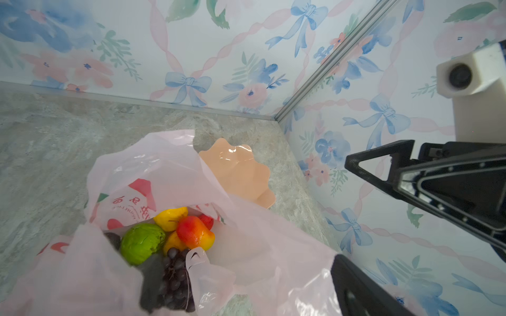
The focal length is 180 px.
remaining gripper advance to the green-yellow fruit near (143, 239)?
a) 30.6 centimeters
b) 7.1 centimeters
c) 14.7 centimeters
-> c) 14.7 centimeters
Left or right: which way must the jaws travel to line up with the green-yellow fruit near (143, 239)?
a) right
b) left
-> b) left
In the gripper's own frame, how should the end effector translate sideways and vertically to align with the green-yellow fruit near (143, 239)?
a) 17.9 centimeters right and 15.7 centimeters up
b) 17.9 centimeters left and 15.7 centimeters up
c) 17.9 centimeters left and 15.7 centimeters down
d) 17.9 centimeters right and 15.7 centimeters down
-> c) 17.9 centimeters left and 15.7 centimeters down
